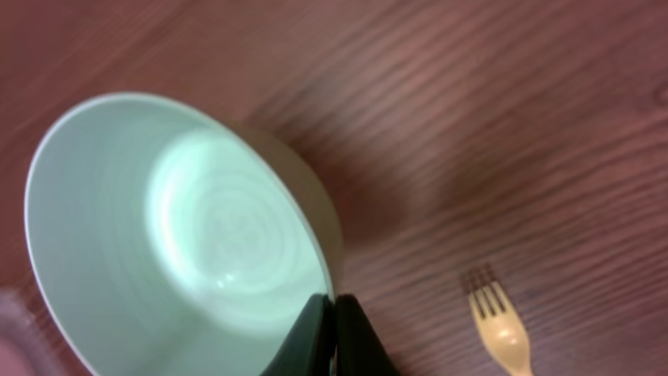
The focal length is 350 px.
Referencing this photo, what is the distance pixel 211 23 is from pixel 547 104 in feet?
0.701

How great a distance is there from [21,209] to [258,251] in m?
0.274

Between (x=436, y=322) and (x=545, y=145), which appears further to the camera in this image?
(x=436, y=322)

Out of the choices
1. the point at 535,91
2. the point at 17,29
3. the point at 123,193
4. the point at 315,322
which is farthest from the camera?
the point at 17,29

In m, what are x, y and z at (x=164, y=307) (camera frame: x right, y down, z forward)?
(-0.073, 0.052, 0.148)

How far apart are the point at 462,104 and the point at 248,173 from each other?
134 millimetres

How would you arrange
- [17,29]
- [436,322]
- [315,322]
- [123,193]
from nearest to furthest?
[315,322], [123,193], [436,322], [17,29]

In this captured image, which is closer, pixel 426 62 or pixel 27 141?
pixel 426 62

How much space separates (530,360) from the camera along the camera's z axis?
213 mm

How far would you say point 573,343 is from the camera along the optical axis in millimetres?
208

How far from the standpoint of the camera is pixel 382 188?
0.721ft

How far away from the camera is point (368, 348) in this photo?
6.4cm

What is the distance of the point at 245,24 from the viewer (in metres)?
0.224

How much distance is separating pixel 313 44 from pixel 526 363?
0.768 feet

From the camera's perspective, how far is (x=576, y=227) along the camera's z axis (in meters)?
0.198

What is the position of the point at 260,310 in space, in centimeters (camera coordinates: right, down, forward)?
(-3.2, 5.3, 14.9)

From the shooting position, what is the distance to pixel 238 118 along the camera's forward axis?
9.23 inches

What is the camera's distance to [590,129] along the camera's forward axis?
0.190 meters

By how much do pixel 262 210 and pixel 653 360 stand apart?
0.236 meters

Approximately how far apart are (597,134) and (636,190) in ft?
0.120

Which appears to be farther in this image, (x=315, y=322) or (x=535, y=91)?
(x=535, y=91)

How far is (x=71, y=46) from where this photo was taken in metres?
0.256

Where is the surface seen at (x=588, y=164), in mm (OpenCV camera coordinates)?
(141, -13, 193)
